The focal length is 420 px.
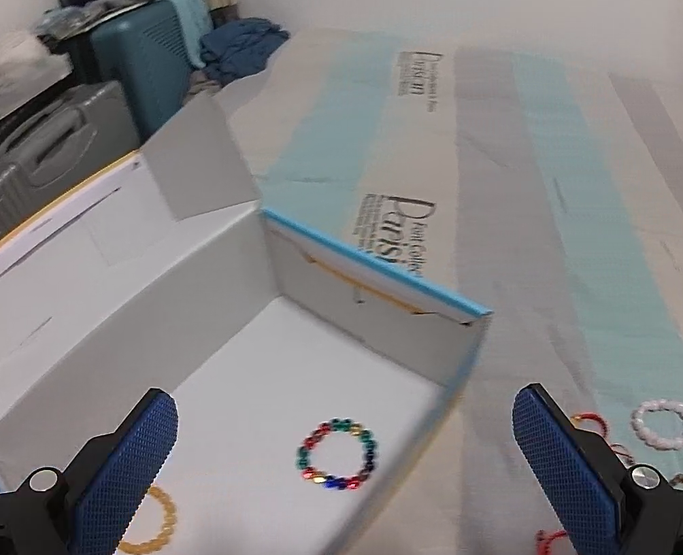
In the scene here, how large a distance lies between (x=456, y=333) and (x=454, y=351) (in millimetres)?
23

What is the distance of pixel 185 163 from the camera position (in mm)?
440

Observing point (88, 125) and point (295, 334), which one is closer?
point (295, 334)

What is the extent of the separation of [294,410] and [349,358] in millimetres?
74

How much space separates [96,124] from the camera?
2.201 ft

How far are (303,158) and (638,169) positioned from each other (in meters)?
0.639

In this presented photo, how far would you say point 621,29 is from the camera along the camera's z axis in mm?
823

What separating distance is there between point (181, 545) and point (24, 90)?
764mm

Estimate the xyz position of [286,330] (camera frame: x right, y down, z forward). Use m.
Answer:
(-0.057, 0.055, 0.426)

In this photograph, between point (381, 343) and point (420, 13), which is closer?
point (381, 343)

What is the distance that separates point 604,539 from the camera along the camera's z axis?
0.186ft

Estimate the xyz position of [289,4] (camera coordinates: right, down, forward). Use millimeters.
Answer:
(-148, -773, 998)

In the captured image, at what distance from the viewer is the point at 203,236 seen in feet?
1.169

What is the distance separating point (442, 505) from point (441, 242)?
0.324m

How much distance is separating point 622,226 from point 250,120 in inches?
27.57

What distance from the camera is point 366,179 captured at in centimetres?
62.7

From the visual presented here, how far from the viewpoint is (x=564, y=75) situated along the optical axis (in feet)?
2.879

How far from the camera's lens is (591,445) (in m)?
0.076

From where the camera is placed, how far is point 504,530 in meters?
0.272

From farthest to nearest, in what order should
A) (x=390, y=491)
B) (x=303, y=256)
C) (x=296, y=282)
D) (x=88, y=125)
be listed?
(x=88, y=125) → (x=296, y=282) → (x=303, y=256) → (x=390, y=491)

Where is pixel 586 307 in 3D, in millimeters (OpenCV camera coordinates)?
(287, 34, 432)

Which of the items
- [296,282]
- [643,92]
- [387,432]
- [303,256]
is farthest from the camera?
[643,92]

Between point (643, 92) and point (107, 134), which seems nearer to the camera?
point (107, 134)
